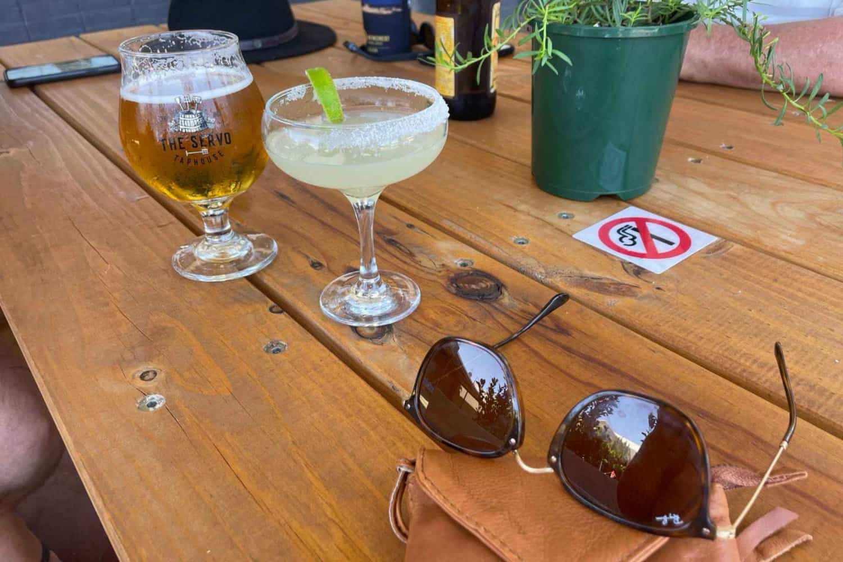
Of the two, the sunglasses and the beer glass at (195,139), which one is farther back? the beer glass
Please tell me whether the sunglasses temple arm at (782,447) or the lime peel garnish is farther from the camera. the lime peel garnish
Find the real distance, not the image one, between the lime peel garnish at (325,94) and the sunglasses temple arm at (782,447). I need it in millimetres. about 299 millimeters
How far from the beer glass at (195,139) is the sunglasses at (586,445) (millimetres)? about 303 millimeters
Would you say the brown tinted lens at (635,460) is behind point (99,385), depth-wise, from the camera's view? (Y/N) N
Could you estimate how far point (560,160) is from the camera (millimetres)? about 679 millimeters
